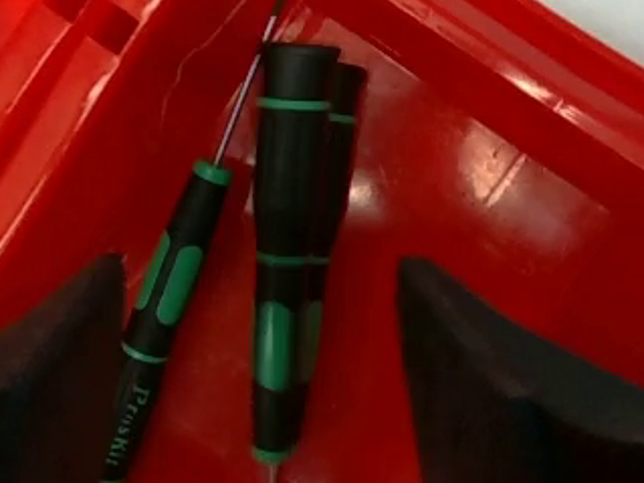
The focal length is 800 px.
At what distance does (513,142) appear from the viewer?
197 millimetres

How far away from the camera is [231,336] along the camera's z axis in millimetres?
209

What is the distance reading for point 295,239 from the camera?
0.186 m

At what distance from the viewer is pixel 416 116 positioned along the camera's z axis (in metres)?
0.200

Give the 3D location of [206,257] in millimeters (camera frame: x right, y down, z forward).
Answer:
(-28, 4, 193)

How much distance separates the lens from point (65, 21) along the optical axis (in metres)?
0.130

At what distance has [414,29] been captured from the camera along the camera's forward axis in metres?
0.166

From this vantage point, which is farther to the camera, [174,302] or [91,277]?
[174,302]

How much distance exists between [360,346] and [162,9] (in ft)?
0.354

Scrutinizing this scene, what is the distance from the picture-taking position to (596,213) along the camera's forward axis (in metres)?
0.199

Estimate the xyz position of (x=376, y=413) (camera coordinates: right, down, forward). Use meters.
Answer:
(0.013, 0.043, 0.209)

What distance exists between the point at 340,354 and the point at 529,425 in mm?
131

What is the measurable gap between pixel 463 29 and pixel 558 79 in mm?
21

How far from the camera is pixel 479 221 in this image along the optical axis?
202 mm

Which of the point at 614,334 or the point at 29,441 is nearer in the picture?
the point at 29,441

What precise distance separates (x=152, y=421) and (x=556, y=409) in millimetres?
152

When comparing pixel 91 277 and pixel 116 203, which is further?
pixel 116 203
